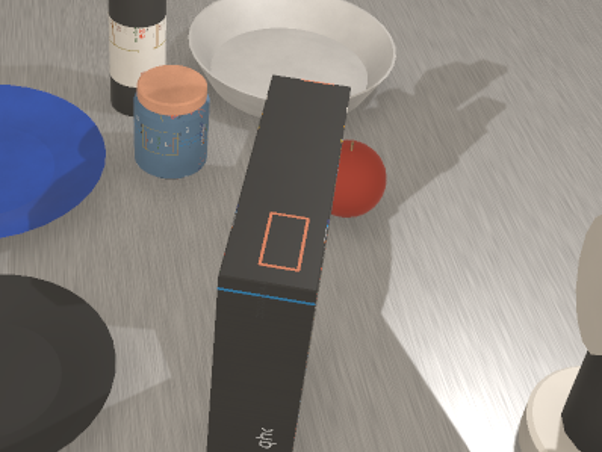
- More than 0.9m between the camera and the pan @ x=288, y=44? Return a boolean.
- true
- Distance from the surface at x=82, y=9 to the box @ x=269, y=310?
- around 0.80m
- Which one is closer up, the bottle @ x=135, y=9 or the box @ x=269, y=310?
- the box
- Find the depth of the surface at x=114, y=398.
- around 0.87m
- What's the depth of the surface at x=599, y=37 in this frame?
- around 1.36m
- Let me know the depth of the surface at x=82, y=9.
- around 1.29m
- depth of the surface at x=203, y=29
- around 1.23m
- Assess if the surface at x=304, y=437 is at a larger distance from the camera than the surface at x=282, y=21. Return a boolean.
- false
